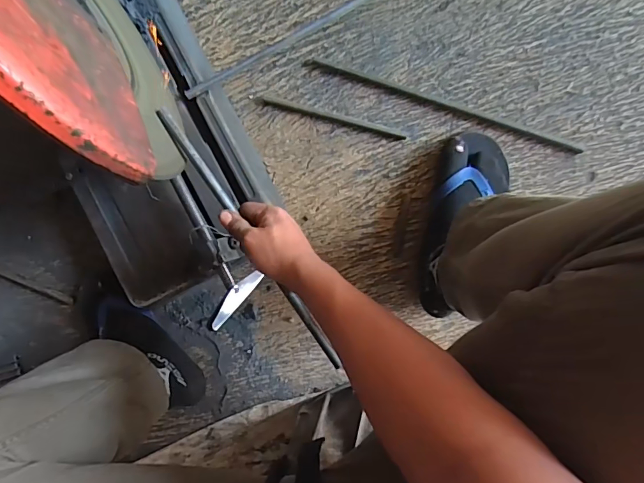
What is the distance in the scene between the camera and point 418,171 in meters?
0.626

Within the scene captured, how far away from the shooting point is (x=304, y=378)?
2.150ft

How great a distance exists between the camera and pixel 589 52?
1.944ft

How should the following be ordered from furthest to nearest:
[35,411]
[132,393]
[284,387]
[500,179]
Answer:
1. [284,387]
2. [500,179]
3. [132,393]
4. [35,411]

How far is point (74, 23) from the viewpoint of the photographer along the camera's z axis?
30.5cm

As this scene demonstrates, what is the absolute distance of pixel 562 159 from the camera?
602 mm

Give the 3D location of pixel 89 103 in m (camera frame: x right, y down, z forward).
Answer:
(-0.157, -0.093, 0.280)

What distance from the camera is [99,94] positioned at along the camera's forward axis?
29.4cm

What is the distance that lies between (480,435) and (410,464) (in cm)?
5.5

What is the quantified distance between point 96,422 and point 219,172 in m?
0.338

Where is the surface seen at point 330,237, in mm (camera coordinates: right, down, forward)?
(13, -7, 643)

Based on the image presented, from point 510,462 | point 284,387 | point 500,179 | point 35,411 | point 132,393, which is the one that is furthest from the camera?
point 284,387

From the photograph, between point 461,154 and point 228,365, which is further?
point 228,365

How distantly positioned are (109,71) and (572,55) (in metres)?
0.596

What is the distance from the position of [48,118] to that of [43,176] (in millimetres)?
470

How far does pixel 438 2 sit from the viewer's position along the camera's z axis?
610 mm

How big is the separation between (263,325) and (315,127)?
0.316 m

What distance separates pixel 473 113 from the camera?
61.1cm

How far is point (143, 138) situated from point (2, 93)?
4.01 inches

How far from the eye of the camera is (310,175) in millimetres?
642

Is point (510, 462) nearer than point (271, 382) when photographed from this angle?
Yes

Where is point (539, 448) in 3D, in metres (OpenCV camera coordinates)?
(0.114, 0.109, 0.223)
